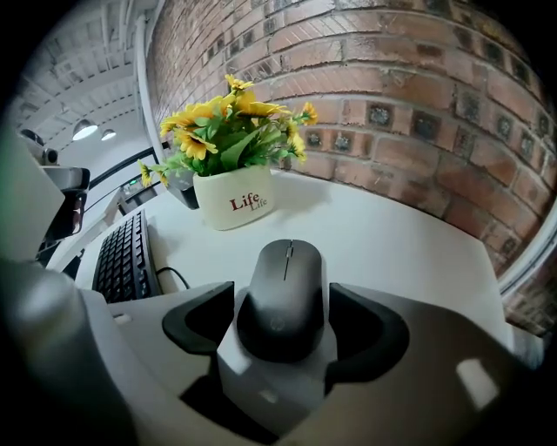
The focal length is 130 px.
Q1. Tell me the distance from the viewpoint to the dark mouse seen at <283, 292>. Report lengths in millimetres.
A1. 100

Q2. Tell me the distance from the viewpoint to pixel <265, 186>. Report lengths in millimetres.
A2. 179

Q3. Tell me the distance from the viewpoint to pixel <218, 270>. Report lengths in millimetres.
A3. 133

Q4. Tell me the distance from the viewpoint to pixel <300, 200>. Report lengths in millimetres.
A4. 227

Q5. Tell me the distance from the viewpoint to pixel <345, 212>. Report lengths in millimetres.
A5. 193

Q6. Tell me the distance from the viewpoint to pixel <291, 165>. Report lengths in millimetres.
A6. 332

